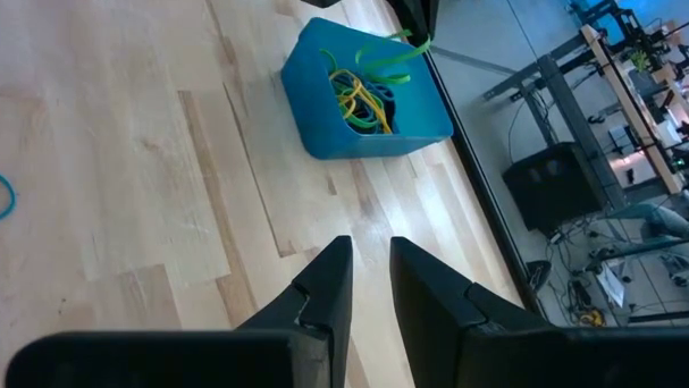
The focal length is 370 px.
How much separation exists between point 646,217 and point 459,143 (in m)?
3.238

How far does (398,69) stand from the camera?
472mm

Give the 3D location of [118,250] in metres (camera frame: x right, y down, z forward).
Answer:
(-0.143, 0.035, 0.232)

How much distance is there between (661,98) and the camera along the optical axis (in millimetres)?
2703

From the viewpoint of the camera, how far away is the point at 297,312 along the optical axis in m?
0.062

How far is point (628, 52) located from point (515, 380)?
355.1 centimetres

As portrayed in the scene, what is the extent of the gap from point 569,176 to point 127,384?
278.5 cm

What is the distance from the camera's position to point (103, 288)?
21.9 centimetres

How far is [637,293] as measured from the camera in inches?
126.02

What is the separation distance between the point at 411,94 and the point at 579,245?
10.654 feet

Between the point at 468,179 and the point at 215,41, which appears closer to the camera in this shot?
the point at 215,41

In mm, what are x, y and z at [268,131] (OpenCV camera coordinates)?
(-71, -59, 347)

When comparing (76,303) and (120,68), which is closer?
(76,303)

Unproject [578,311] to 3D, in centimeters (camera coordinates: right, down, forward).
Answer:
(166.4, 83.6, 261.0)

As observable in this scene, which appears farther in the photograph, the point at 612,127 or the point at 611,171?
the point at 612,127

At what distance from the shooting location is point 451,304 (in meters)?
0.068

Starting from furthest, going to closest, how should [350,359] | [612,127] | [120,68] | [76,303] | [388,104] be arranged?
[612,127]
[388,104]
[350,359]
[120,68]
[76,303]

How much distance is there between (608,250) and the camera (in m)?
3.037

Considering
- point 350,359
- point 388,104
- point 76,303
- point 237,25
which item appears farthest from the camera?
point 388,104

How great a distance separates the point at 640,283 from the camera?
131.33 inches

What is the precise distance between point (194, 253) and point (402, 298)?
20.7 centimetres

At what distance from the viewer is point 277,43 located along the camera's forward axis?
0.401 meters

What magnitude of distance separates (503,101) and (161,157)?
3334 mm
